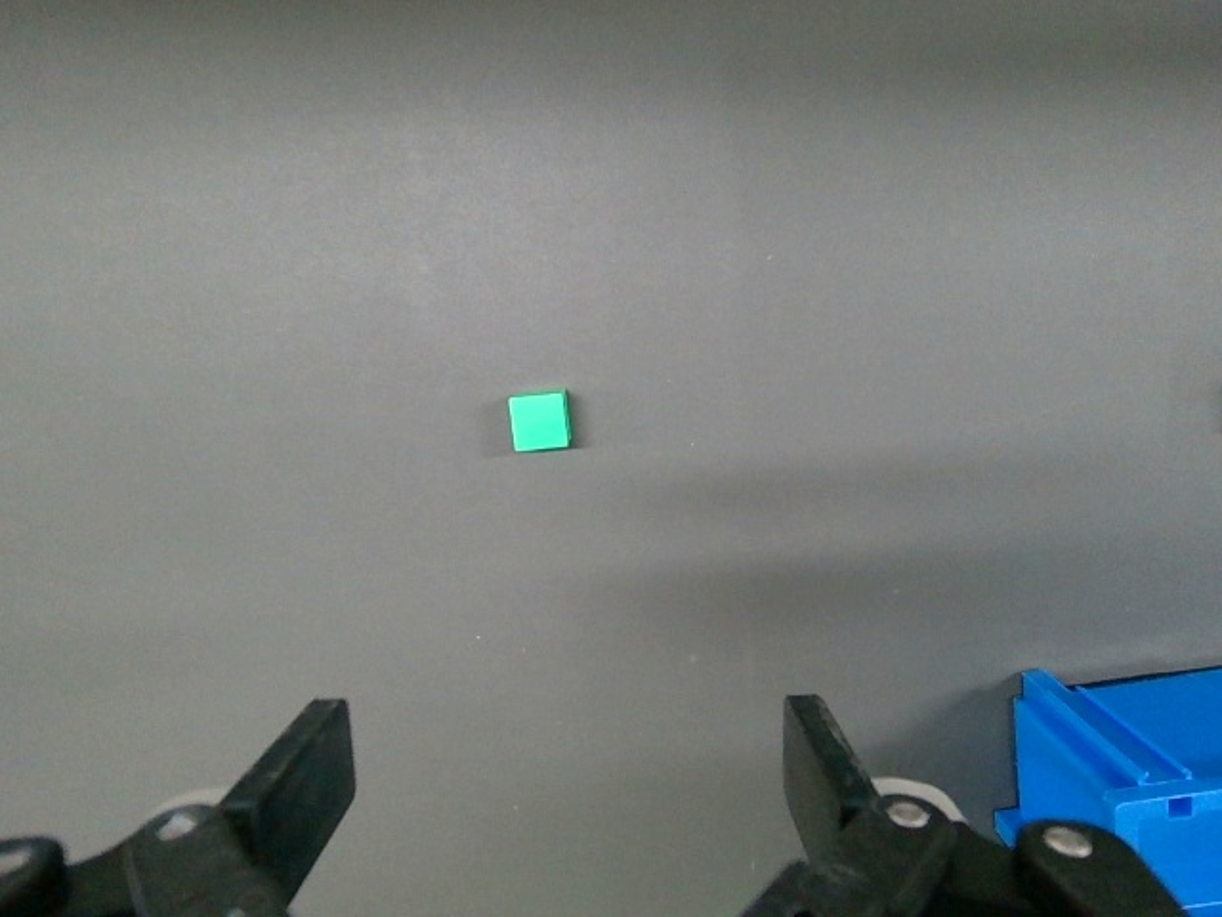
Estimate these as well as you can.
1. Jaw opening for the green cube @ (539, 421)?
~3.9 cm
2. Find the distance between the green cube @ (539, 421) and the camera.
~50.0 cm
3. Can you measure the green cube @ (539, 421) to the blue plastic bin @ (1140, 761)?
~43.1 cm
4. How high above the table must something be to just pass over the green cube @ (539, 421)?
~1.8 cm
